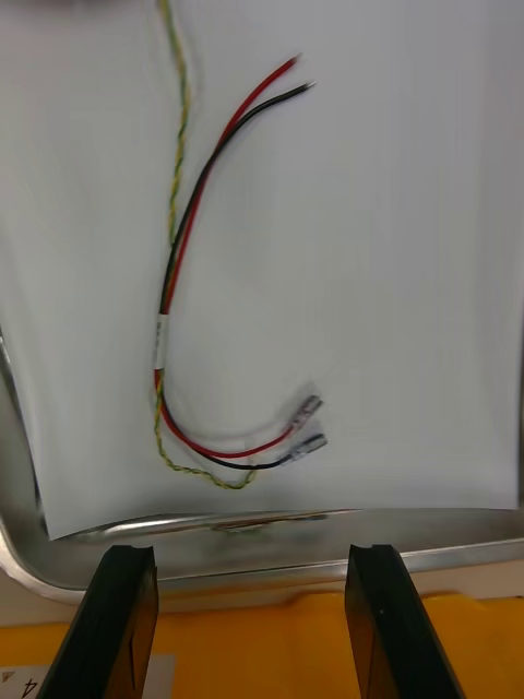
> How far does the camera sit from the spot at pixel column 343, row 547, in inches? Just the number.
7.3
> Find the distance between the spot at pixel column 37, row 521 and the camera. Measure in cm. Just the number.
19.1
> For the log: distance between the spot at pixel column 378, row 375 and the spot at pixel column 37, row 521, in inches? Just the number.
6.4
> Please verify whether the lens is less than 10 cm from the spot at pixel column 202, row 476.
no
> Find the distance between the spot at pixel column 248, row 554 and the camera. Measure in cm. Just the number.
19.0
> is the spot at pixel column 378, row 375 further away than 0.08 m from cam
yes
